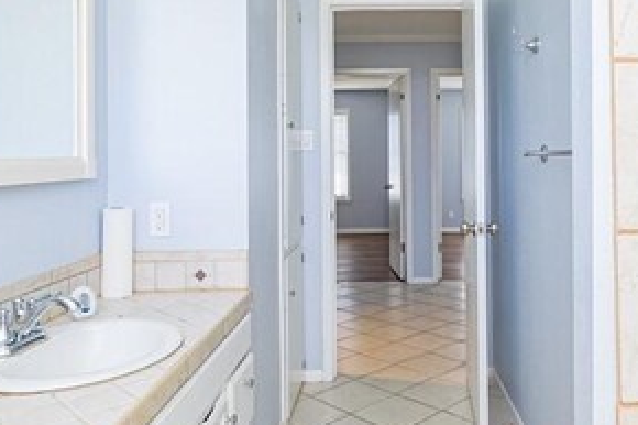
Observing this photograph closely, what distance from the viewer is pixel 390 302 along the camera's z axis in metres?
5.17

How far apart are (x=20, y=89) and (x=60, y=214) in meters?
0.36

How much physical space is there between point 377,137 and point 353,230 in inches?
63.9

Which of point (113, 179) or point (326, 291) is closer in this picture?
point (113, 179)

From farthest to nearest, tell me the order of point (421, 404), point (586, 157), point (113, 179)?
1. point (421, 404)
2. point (113, 179)
3. point (586, 157)

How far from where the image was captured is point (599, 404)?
0.99 m

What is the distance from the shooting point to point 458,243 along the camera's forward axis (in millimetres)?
8196

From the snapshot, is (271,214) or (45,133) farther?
(271,214)

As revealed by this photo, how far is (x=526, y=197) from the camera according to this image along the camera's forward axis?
2300 mm

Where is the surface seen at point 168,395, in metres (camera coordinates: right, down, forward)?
(-0.29, 0.36, 1.20)

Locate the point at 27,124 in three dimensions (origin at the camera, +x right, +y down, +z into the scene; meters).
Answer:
(-0.74, -0.24, 1.58)

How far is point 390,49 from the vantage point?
5822 mm

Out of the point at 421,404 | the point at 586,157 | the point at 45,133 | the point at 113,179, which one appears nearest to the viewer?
the point at 586,157

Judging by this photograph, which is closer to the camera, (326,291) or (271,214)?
(271,214)

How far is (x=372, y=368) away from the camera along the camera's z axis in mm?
3471

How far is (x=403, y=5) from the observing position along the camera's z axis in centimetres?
315

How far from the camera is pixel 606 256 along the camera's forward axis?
0.97 meters

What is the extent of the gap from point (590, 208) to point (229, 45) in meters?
1.33

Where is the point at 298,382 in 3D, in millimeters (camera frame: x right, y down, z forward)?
(-83, 880, 3066)

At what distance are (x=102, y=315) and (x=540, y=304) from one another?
151 centimetres

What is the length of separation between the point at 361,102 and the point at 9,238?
27.5 feet

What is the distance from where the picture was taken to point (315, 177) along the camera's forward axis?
3265 mm

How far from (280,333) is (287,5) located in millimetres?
1453
